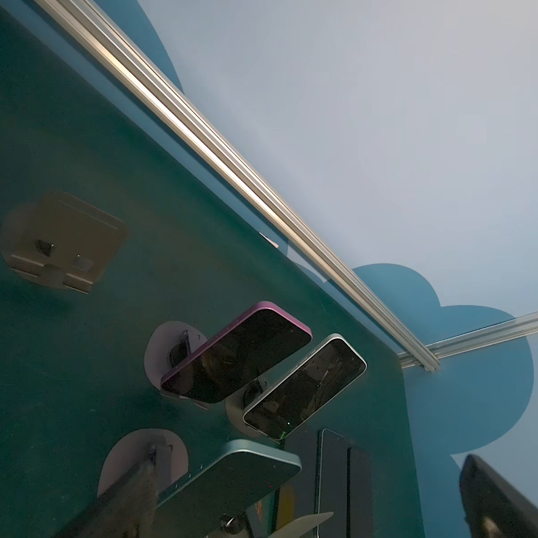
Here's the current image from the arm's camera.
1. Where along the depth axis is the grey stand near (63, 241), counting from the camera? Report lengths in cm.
Approximately 23.5 centimetres.
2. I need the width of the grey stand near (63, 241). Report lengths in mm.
Approximately 103 millimetres.
